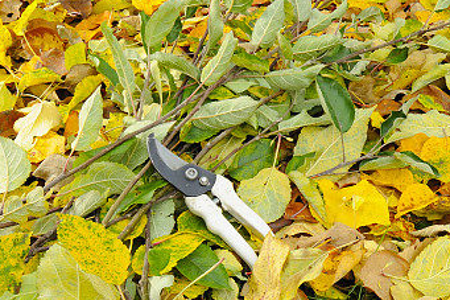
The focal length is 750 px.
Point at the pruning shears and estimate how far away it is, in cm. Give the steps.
Position in the image: (205, 196)
Endpoints: (147, 139), (256, 253)
Size in pixels = sqrt((256 - 147)^2 + (253 - 139)^2) = 158 px
Actual size ≈ 17.4 cm
Distance = focal length * actual size / size in pixels = 750 * 17.4 / 158 = 82.6 cm
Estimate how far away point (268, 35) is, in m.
0.956
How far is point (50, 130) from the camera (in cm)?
97.7
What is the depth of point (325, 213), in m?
0.871
